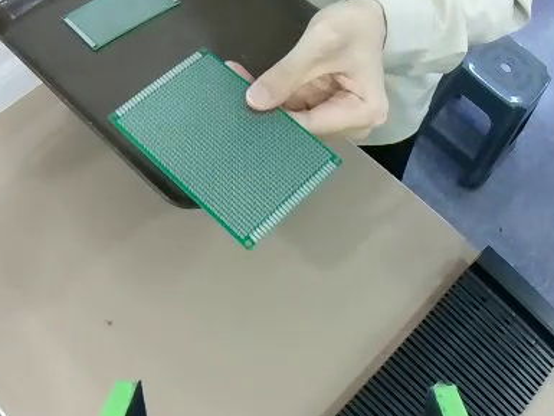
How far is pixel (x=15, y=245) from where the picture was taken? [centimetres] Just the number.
64.3
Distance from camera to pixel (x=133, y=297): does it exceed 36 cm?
Yep
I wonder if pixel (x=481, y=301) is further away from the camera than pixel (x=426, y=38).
Yep
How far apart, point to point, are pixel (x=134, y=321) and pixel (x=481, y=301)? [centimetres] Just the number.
44.1
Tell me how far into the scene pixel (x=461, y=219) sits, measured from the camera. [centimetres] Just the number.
162.4
